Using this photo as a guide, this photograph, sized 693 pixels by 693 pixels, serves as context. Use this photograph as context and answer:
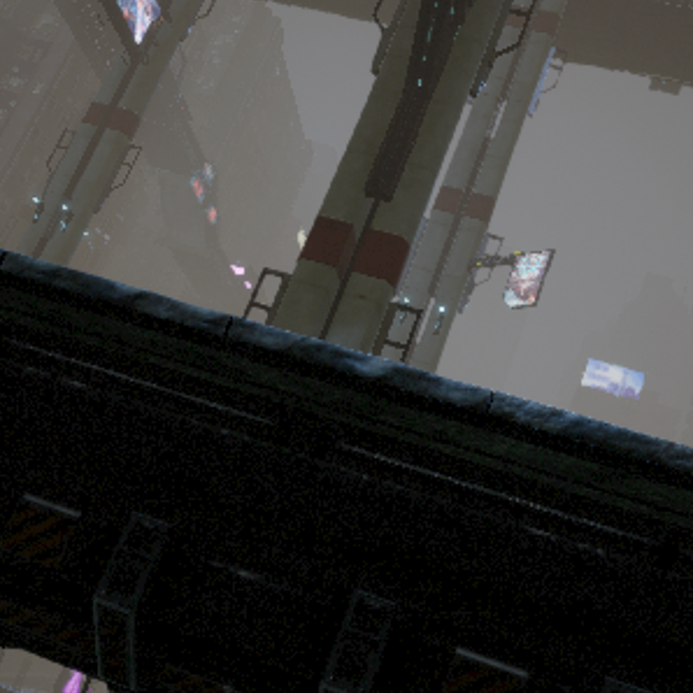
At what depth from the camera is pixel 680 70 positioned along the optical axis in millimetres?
37601

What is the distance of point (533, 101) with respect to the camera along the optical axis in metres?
31.4

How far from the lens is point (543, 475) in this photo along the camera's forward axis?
3.99m

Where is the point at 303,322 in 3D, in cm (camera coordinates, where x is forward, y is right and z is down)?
(1588, -87, -35)

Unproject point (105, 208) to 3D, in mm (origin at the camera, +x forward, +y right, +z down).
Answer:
(71785, -21838, -11750)

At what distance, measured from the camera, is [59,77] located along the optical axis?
6239cm

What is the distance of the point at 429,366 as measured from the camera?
1052 inches

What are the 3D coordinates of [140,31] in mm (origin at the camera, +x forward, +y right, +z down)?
(33133, -8293, -12352)

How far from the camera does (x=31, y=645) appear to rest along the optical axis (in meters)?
4.66

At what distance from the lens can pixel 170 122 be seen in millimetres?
58008

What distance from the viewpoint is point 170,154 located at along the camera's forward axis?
61.8m

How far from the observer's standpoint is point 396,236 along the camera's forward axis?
53.9 ft
